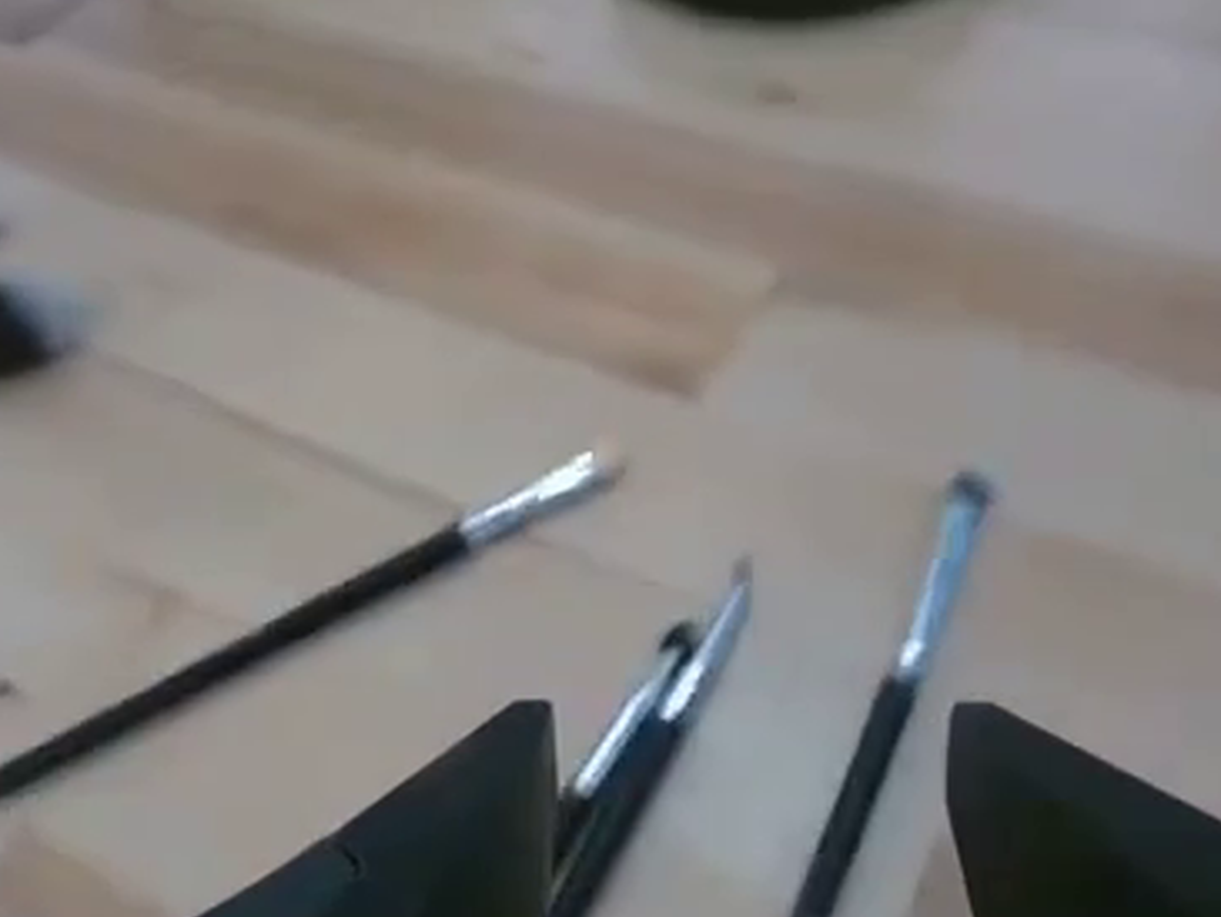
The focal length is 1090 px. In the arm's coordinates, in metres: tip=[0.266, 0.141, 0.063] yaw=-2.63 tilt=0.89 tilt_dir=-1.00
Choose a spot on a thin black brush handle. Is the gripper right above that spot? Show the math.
Thin black brush handle: at (439, 547)
Where the gripper would land: (750, 909)
Gap right in the image ≈ -0.060 m
Gap up in the image ≈ 0.073 m
Image right, in the arm's axes = (cos(yaw), sin(yaw)) = (cos(-2.63), sin(-2.63)) = (-0.872, -0.490)
Image up, in the arm's axes = (-sin(yaw), cos(yaw)) = (0.490, -0.872)
Move = gap right × image right + gap up × image up = -0.060 × (-0.872, -0.490) + 0.073 × (0.490, -0.872) = (0.088, -0.034) m
Target = tip + move = (0.266, 0.141) + (0.088, -0.034) = (0.354, 0.107) m
Length of the move = √(0.088² + (-0.034)²) = 0.094 m
Lined up (within 0.02 m)? 0.094 ≥ 0.02, so no
